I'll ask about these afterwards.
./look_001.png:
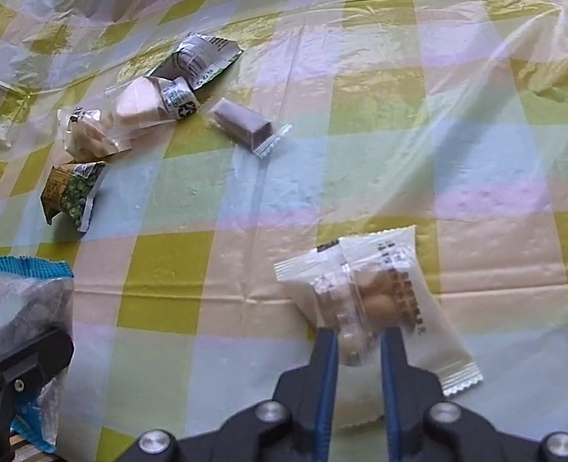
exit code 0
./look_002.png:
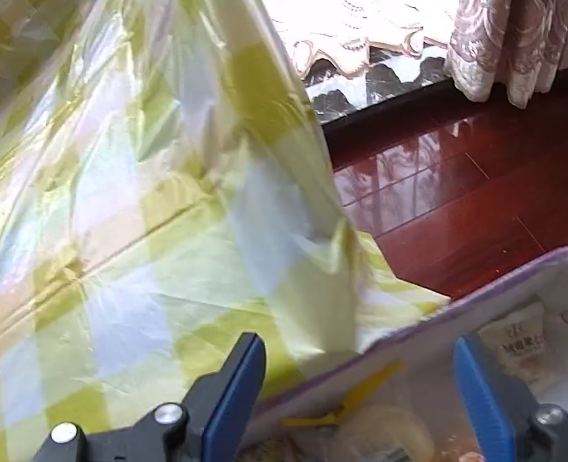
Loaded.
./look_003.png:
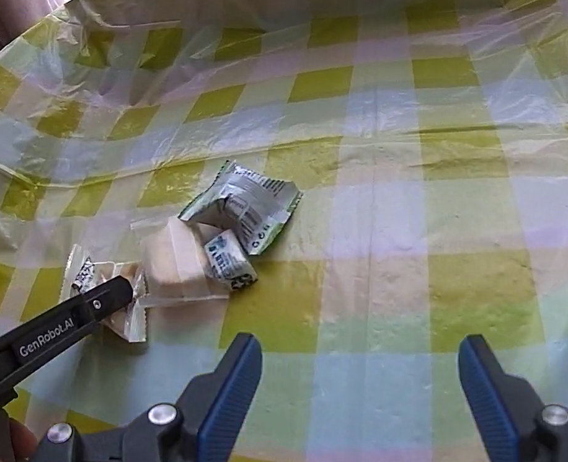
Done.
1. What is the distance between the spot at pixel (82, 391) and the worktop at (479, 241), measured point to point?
about 264 millimetres
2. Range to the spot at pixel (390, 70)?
about 316 millimetres
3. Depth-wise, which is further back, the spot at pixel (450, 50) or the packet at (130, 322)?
the spot at pixel (450, 50)
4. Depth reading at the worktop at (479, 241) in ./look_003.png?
about 185 millimetres
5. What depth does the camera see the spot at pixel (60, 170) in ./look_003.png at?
about 390 millimetres
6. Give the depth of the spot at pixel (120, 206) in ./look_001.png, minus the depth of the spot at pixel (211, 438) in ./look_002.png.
166 millimetres
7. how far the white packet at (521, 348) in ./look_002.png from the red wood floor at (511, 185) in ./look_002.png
about 820 millimetres
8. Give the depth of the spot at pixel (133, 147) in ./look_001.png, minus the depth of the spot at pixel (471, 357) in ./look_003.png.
176 millimetres
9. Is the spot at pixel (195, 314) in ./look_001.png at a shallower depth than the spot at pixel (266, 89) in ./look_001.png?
yep
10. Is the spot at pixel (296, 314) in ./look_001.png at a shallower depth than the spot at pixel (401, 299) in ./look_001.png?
nope
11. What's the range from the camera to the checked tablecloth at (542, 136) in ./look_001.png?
about 160 millimetres
